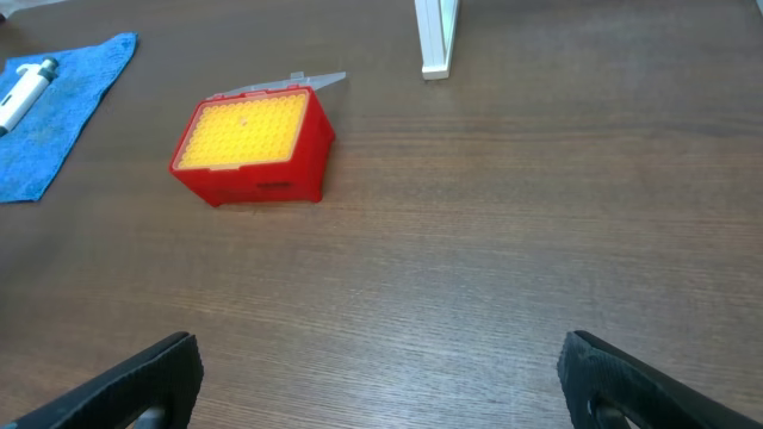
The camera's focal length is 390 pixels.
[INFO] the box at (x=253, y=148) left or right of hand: left
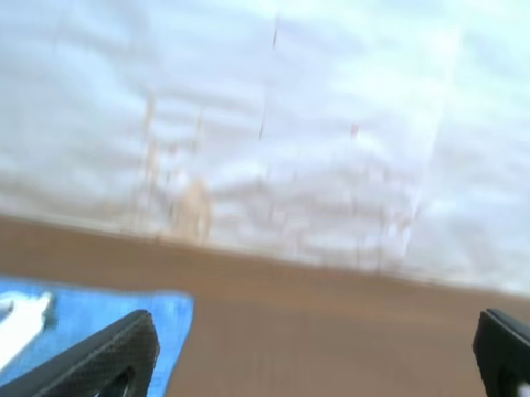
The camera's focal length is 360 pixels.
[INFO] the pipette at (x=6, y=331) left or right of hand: left
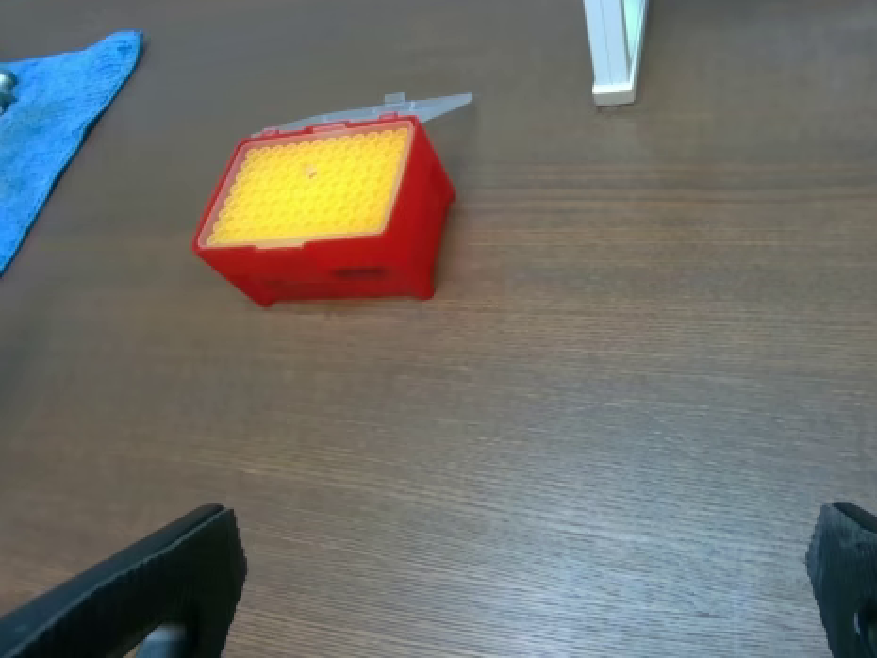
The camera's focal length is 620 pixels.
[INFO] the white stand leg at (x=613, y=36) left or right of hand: right
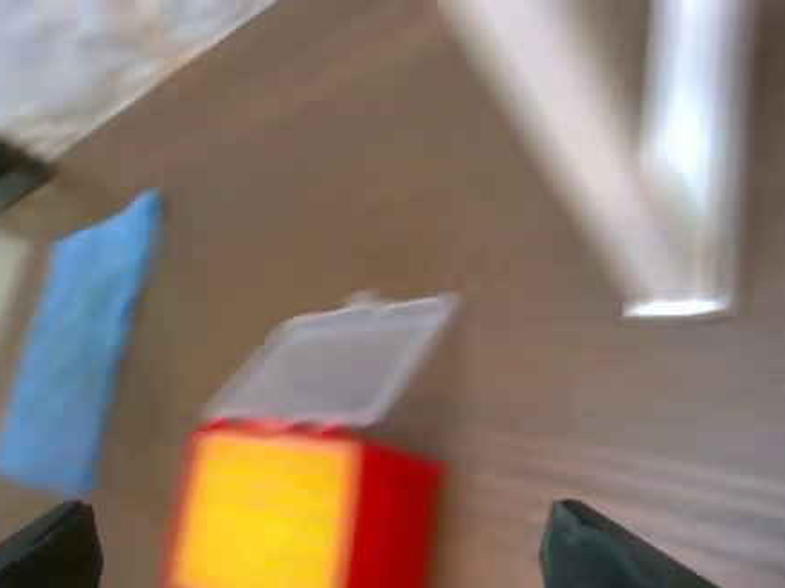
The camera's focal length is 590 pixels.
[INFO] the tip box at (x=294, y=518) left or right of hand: left
